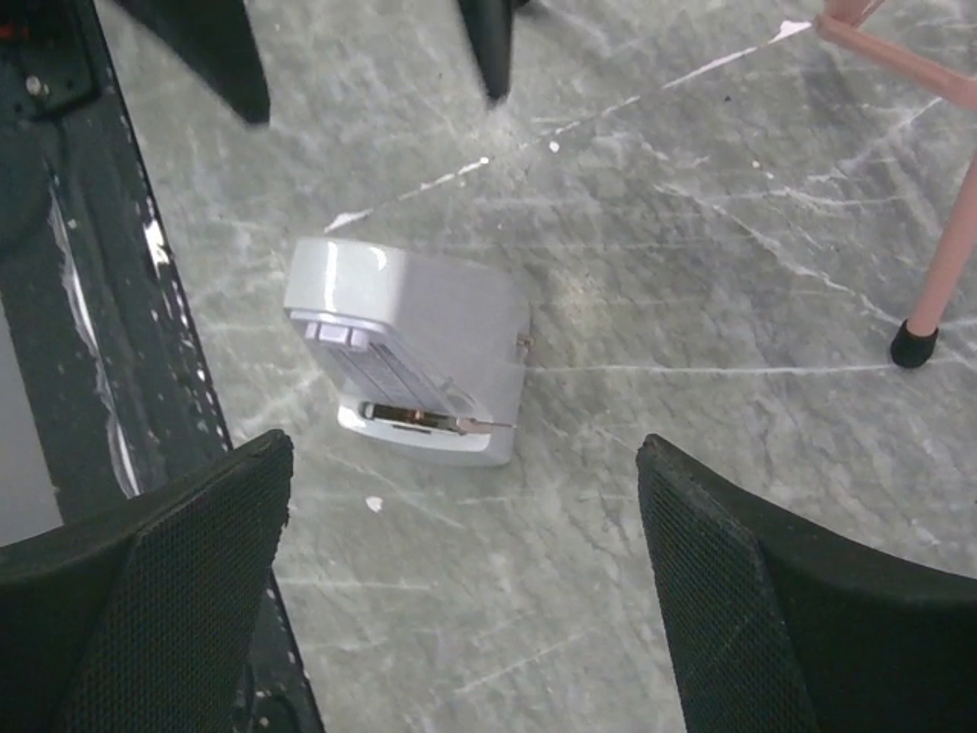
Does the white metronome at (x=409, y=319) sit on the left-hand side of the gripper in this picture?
Yes
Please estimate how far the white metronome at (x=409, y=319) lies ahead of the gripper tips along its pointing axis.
6.8 centimetres
